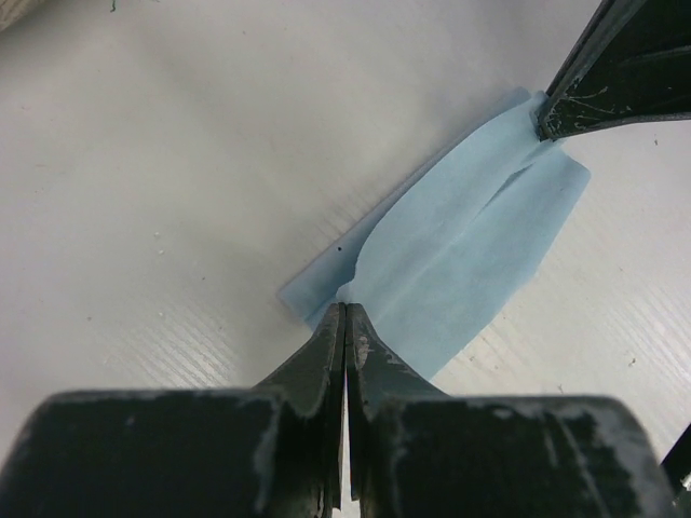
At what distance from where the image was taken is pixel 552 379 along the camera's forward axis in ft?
0.611

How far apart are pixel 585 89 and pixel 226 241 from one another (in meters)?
0.137

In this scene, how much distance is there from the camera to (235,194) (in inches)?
6.44

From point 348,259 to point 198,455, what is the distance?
0.463ft

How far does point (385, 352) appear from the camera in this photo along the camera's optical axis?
0.097m

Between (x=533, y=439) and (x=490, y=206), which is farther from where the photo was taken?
(x=490, y=206)

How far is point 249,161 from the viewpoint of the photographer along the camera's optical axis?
0.541 ft

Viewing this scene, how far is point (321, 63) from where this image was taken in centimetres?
17.2

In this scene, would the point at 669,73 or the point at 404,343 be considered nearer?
the point at 669,73

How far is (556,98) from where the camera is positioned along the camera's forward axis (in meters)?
0.146

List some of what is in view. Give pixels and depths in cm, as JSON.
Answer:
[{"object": "thin light-blue fabric cloth", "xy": [464, 243], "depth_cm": 17.8}]

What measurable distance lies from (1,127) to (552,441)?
19.3 centimetres

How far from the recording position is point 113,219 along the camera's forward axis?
6.10 inches

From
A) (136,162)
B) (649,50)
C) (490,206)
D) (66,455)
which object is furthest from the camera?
(490,206)

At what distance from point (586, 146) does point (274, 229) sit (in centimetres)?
14.7

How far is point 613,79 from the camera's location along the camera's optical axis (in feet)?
0.434

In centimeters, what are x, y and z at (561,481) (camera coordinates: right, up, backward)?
(1.5, -1.6, -2.9)

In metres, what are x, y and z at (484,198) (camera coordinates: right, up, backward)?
(0.055, 0.025, -0.176)
